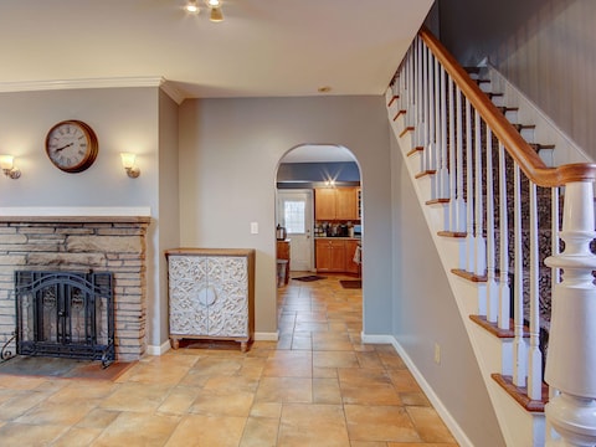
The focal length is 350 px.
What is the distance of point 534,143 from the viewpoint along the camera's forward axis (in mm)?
2712

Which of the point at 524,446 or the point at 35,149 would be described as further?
the point at 35,149

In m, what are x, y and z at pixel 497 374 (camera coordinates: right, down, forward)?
(0.86, 0.65, 1.55)

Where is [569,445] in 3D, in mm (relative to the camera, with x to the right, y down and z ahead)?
(691, 566, 916)

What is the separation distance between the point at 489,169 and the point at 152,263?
2.88 m

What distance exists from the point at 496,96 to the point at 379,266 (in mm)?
1920

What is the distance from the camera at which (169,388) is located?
8.70 ft

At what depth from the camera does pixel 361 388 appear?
2.68m

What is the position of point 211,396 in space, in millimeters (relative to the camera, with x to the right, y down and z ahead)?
(-629, 1257, 2527)

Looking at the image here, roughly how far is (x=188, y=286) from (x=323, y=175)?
17.7 feet

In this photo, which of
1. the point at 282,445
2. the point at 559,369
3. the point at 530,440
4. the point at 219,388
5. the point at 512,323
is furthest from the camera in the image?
the point at 219,388

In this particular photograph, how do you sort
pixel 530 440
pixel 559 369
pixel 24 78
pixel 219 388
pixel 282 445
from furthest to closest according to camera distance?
pixel 24 78
pixel 219 388
pixel 282 445
pixel 530 440
pixel 559 369

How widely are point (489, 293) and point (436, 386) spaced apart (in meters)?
1.05

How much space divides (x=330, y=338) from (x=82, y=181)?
2.98 meters

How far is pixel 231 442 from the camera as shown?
6.62 ft

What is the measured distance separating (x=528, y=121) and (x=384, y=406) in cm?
247

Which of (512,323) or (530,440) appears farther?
(512,323)

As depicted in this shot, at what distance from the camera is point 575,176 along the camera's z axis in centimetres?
96

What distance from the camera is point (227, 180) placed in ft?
12.2

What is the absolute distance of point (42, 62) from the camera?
2868 mm

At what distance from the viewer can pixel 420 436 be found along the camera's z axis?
209 centimetres

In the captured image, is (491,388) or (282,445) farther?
(282,445)

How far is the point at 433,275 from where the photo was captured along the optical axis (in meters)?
2.45
